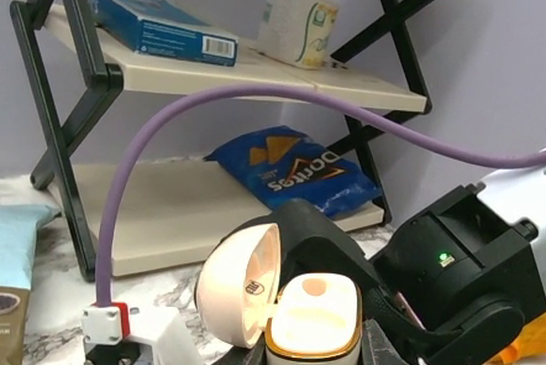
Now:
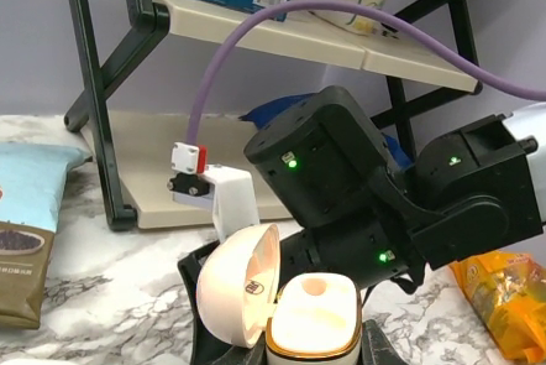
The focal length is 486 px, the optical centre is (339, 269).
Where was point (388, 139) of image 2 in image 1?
[348, 164]
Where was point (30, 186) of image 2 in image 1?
[1, 247]
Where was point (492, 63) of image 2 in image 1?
[438, 85]
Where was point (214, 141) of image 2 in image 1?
[181, 186]
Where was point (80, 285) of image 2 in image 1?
[60, 338]
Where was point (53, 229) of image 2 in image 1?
[28, 287]
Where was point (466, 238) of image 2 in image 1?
moved
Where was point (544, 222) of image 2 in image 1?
moved
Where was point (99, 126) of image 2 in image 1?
[65, 182]
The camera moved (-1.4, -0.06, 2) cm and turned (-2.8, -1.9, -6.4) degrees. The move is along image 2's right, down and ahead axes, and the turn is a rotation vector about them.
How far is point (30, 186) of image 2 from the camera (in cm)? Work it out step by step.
Match in image 1: (1, 247)
Lens distortion: small
Without the rotation = (1, 247) rotated by (2.8, 1.9, 6.4) degrees = (28, 188)
Shift in x = 28 − 30 = -2 px, too small to triangulate
Depth by eye ≈ 44.3 cm
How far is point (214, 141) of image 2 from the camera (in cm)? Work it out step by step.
Match in image 1: (181, 186)
Lens distortion: small
Without the rotation = (181, 186) rotated by (2.8, 1.9, 6.4) degrees = (209, 146)
Shift in x = 209 − 214 = -5 px, too small to triangulate
Depth by eye ≈ 71.4 cm
